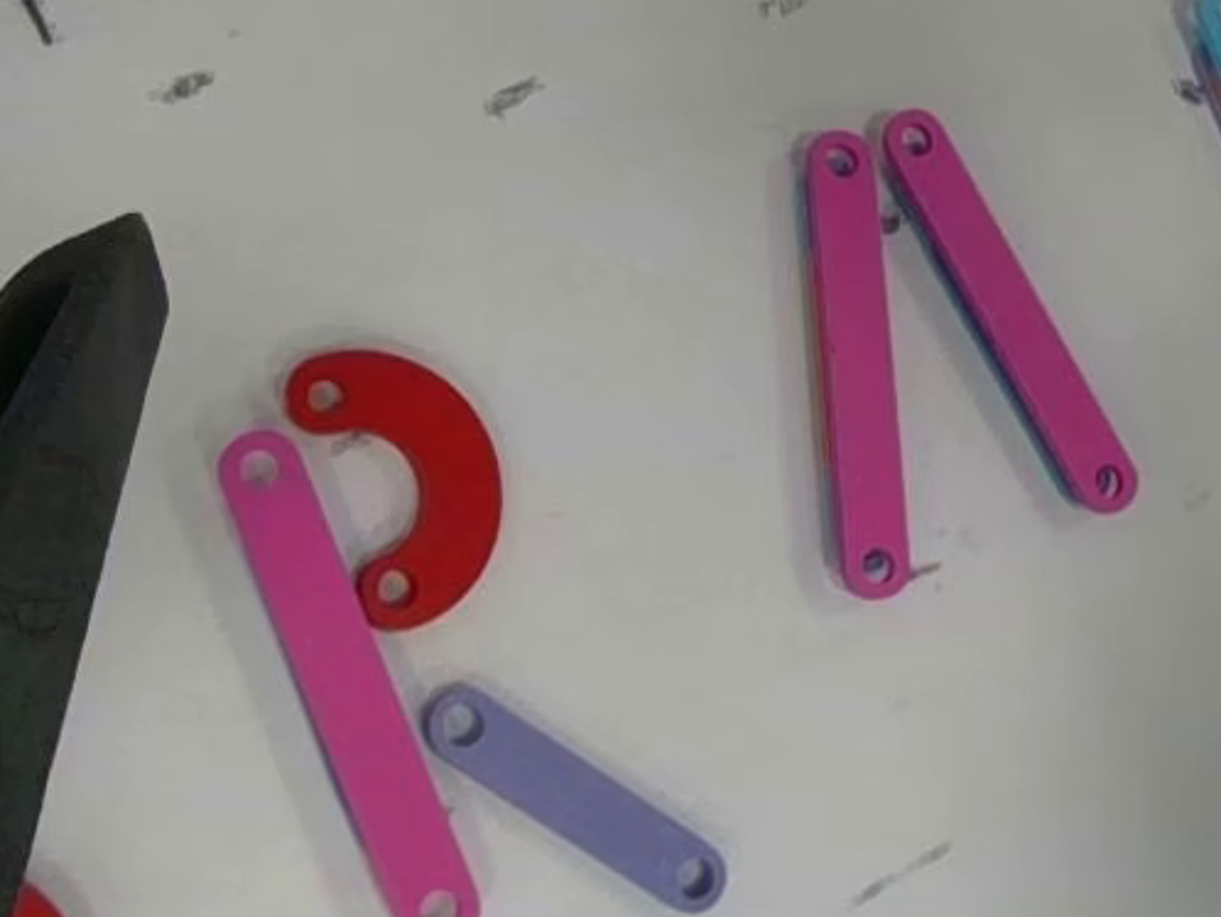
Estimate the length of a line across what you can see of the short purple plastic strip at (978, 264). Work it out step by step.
Real size ≈ 13.1 cm
Endpoints: (895, 116), (1117, 512)
Apparent size = √((1117 − 895)² + (512 − 116)²) = 454 px
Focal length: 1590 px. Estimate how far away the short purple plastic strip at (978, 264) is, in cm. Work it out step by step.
Depth = focal length × real size / apparent size = 1590 × 13.1 / 454 = 45.9 cm
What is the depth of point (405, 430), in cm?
39.6
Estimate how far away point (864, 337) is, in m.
0.44
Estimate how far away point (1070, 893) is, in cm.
43.8
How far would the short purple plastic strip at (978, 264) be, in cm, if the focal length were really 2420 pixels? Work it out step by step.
Depth = focal length × real size / apparent size = 2420 × 13.1 / 454 = 69.8 cm
